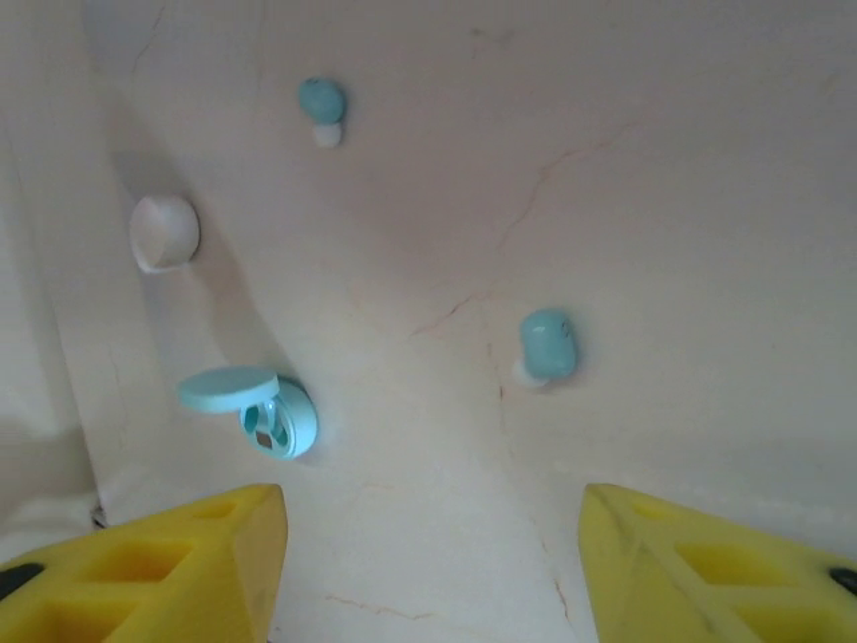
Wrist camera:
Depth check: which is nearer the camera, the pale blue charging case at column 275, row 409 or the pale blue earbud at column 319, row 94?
the pale blue earbud

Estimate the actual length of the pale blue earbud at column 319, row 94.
approximately 2.6 cm

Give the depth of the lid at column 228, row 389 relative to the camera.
approximately 24.7 cm

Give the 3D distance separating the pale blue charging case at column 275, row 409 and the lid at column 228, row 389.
approximately 3.0 cm

